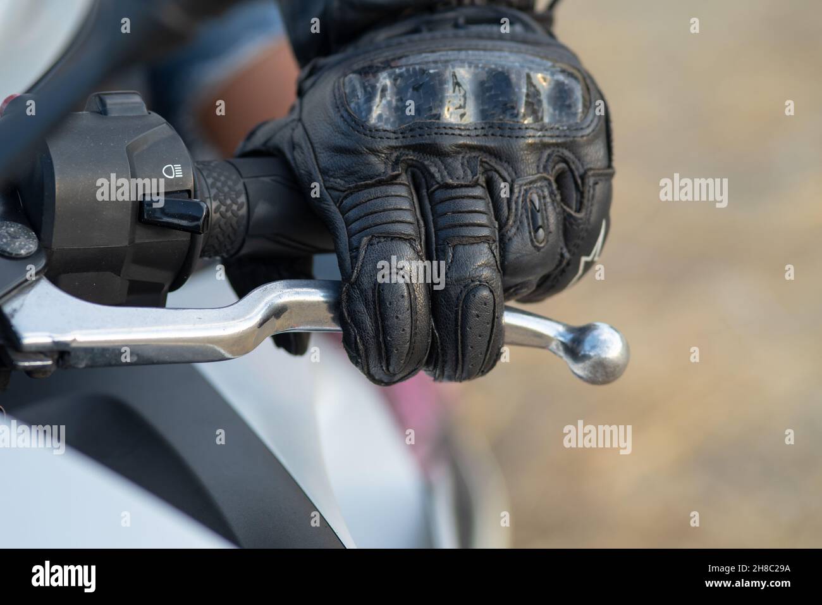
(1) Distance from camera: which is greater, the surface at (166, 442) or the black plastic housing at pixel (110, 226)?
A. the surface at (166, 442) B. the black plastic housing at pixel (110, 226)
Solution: A
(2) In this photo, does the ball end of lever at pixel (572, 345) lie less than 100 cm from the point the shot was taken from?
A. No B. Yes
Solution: B
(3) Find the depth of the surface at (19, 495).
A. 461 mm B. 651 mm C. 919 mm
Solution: A
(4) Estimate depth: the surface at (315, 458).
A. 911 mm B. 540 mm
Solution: B
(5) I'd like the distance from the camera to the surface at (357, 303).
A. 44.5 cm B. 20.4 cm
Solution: A
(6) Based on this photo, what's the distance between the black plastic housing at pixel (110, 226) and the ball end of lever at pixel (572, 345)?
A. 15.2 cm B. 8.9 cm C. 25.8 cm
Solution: A
